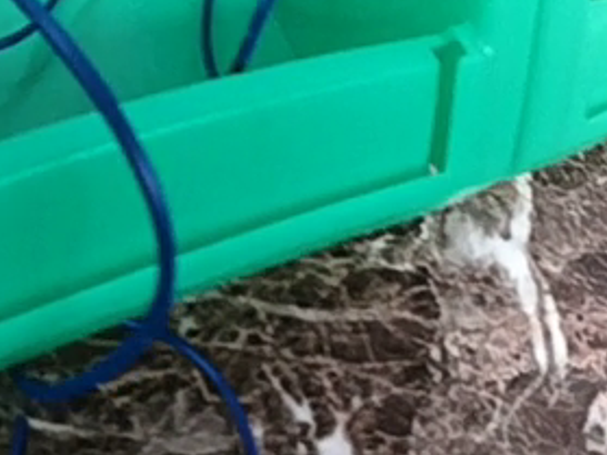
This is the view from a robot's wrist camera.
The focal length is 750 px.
The spot at pixel <392, 27> further away than the spot at pixel <214, 168>?
1) Yes
2) No
1)
So how far away from us is the spot at pixel <194, 371> in this picture?
1) 69 millimeters
2) 124 millimeters
2)
Tell me how far into the scene the spot at pixel <199, 388> sits, measured from the camera.
1) 123 millimeters
2) 260 millimeters
1)
From this vantage point, how far off is the spot at pixel <536, 57>?
1) 58 millimeters
2) 31 millimeters
3) 109 millimeters
3)
I'm wondering how far the spot at pixel <199, 388> is from the spot at pixel <194, 371>.
3 millimeters
Tell me the distance from the viewpoint to the spot at pixel <166, 395>.
1) 72 millimeters
2) 121 millimeters
3) 340 millimeters
4) 202 millimeters
2)
